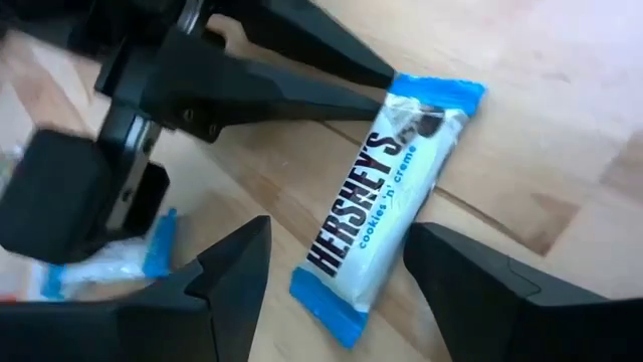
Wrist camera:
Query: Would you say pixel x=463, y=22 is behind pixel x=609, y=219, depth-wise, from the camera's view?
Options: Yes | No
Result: Yes
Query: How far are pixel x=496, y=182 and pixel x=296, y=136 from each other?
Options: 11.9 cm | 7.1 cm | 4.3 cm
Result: 7.1 cm
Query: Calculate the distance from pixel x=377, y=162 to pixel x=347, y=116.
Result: 2.1 cm
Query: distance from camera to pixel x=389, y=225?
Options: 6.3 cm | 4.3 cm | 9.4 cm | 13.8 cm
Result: 9.4 cm
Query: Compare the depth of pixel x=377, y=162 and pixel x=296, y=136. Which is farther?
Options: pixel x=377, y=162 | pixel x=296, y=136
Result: pixel x=296, y=136
